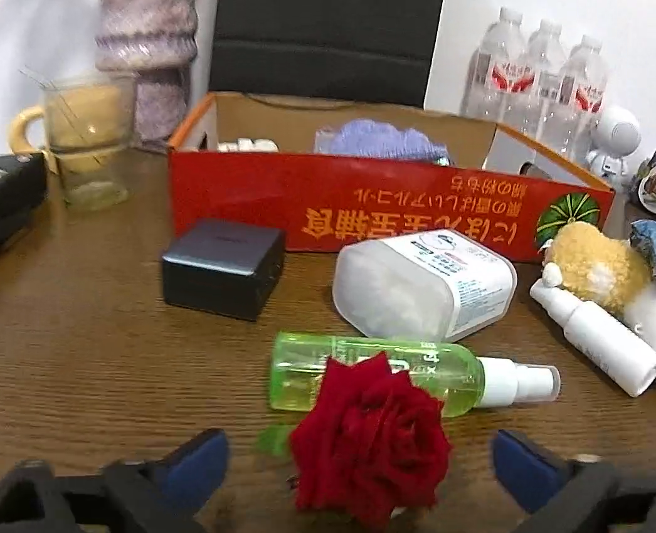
[request] Which has the larger distance to the camera, the spot at pixel (235,288) or the spot at pixel (300,394)?
[reply] The spot at pixel (235,288)
[request] Which object lies further away from the lens, the spot at pixel (571,488) or the spot at pixel (506,380)?
[reply] The spot at pixel (506,380)
[request] Estimate the distance between the camera and the spot at pixel (537,27).
[reply] 569 millimetres
[request] Which one is deeper in the image, the spot at pixel (170,20) or the spot at pixel (322,343)?
[reply] The spot at pixel (170,20)
